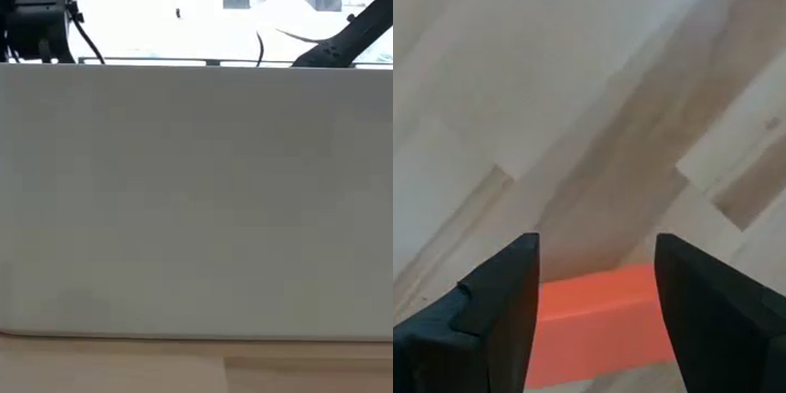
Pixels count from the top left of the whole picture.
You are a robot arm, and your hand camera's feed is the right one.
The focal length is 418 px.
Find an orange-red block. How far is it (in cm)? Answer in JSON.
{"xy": [596, 325], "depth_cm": 16.0}
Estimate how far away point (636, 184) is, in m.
0.175
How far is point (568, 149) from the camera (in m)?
0.170
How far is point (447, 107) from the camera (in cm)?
16.3
